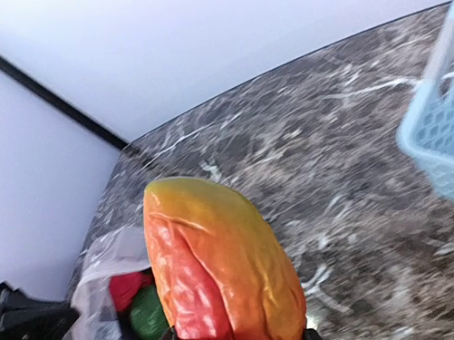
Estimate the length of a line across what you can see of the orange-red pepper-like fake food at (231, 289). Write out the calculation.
Real size ≈ 4.2 cm
Edges: (162, 307), (296, 274)
Size in the image = √((296 − 162)² + (307 − 274)²) = 138 px
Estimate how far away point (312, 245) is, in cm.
30.2
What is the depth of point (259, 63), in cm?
55.3
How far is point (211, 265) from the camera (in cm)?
8.3
